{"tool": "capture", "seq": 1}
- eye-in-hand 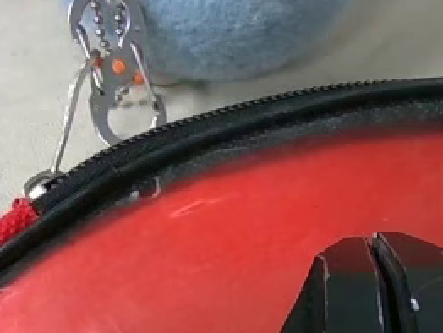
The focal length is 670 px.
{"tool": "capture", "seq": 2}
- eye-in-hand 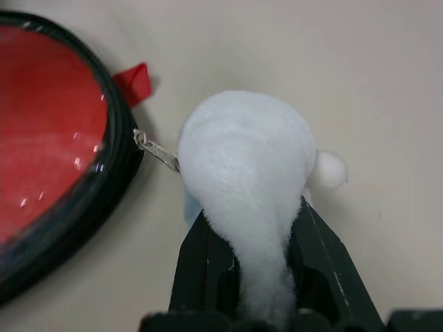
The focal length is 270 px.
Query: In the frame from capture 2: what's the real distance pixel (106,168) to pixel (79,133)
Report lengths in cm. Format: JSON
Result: {"result_cm": 2.8}
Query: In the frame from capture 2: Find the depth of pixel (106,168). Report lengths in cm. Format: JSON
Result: {"result_cm": 13.8}
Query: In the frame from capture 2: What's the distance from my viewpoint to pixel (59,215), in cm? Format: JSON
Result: {"result_cm": 12.9}
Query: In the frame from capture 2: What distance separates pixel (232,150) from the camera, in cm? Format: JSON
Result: {"result_cm": 6.8}
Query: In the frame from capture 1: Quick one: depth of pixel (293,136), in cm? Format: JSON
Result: {"result_cm": 12.0}
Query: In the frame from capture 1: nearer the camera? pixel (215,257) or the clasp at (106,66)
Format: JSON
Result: {"result": "pixel (215,257)"}
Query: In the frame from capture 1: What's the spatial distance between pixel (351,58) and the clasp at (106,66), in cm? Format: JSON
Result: {"result_cm": 5.4}
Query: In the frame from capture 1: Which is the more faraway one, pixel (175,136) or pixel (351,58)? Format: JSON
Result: {"result": "pixel (351,58)"}
